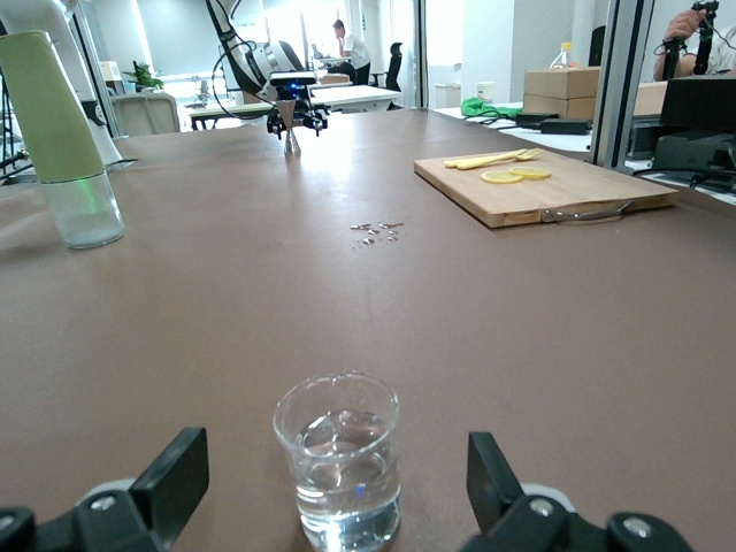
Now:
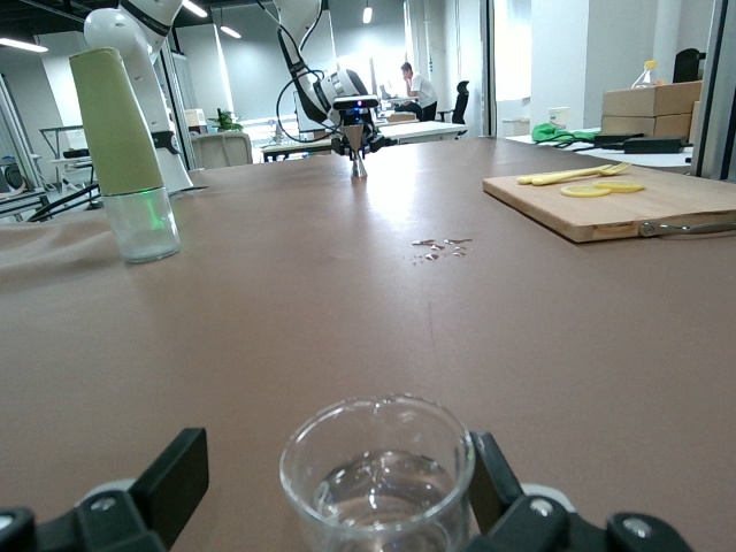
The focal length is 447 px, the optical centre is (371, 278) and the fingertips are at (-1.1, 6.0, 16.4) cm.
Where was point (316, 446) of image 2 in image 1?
[295, 409]
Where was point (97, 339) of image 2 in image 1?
[62, 330]
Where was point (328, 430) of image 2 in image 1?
[302, 399]
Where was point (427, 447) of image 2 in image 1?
[369, 406]
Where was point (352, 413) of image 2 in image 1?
[317, 386]
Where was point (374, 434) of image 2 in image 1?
[333, 399]
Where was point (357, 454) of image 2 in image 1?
[322, 414]
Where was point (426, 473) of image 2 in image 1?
[369, 424]
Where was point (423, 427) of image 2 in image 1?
[367, 393]
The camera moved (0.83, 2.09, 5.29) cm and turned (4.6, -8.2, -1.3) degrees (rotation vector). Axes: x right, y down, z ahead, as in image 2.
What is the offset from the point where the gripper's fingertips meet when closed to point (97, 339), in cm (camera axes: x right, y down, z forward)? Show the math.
Same point in image 1: (62, 330)
Lens distortion: small
Corrected for the turn = (62, 330) rotated by (-4.6, 8.2, 1.3) degrees = (144, 355)
Shift in x = 144 − 97 = 47 px
Pixels from centre = 144 − 371 = -227 px
Depth = (focal length × move right − pixels from centre × move ahead) ÷ shift = (447 × 0.83 − (-227) × 5.29) ÷ 47 = (371.01 − (-1200.83)) ÷ 47 = 1571.84 ÷ 47 = 33.4 cm
Right of the camera ≈ -20.7 cm
Down from the camera ≈ 4.7 cm
Offset = (right, down, depth) − fingertips = (-20.7, 4.7, 33.4) − (-1.1, 6.0, 16.4) = (-19.6, -1.3, 17.0) cm
Between the fingers? no
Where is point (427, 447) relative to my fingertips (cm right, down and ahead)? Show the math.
Same point in image 1: (369, 406)
Lens distortion: small
Corrected for the turn = (369, 406) rotated by (-4.6, 8.2, 1.3) degrees = (431, 448)
Shift in x = 431 − 427 = 4 px, too small to triangulate
Depth ≈ 18.0 cm
Right of the camera = (x − centre x) × depth ÷ focal length = (427 − 371) × 18.0 ÷ 447 = 2.3 cm
Down from the camera = (y − centre y) × depth ÷ focal length = (447 − 278) × 18.0 ÷ 447 = 6.8 cm
Offset = (right, down, depth) − fingertips = (2.3, 6.8, 18.0) − (-1.1, 6.0, 16.4) = (3.4, 0.8, 1.6) cm
Between the fingers? maybe
